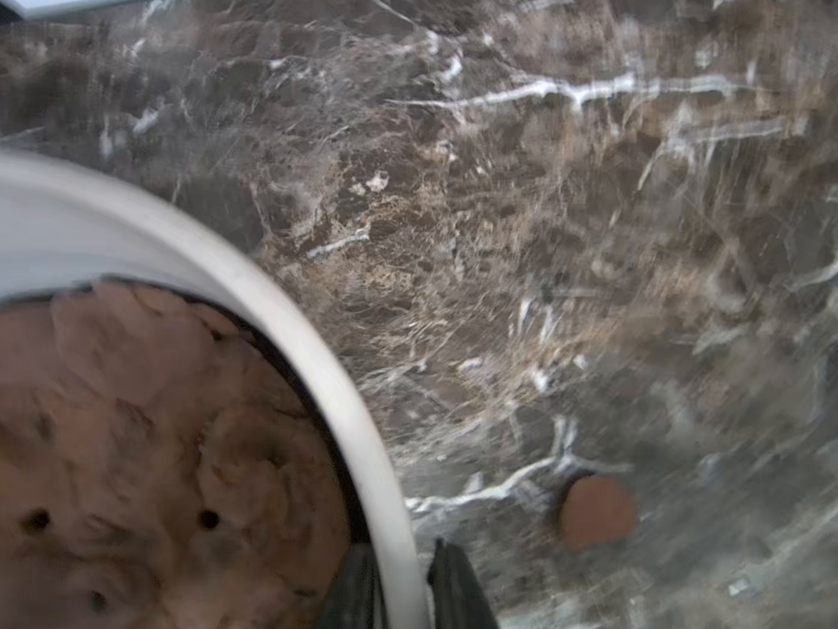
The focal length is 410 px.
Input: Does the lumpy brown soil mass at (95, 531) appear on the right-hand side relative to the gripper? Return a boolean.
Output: False
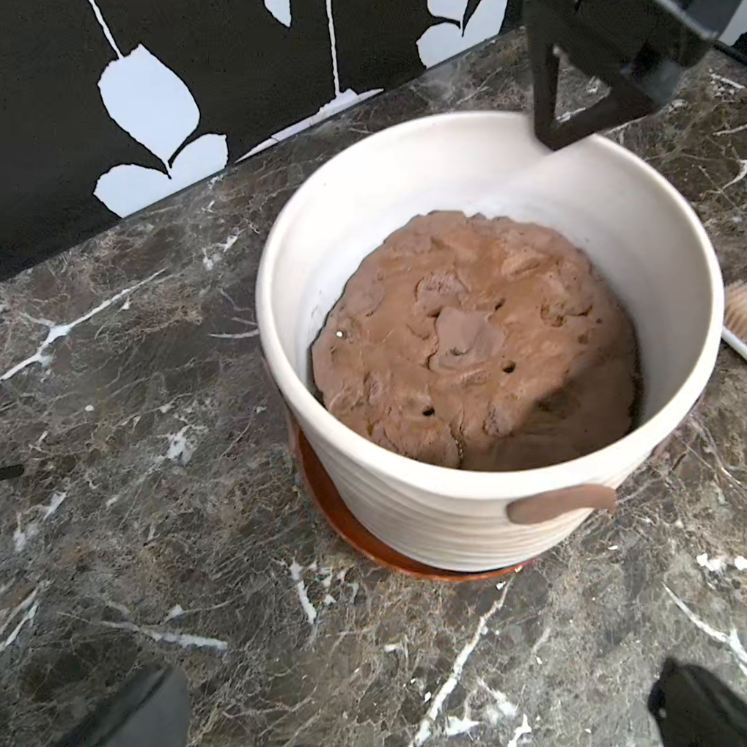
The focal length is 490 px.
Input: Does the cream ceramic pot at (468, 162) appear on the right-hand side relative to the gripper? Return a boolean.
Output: True
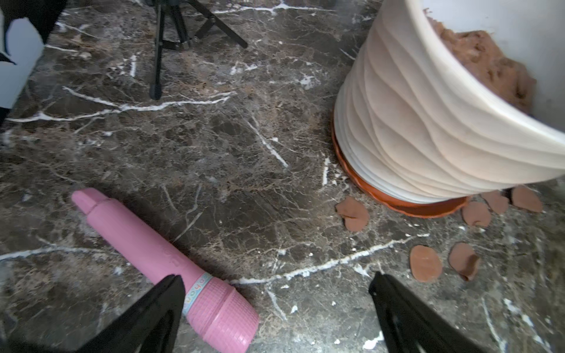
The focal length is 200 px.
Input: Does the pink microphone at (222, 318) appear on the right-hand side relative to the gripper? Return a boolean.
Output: False
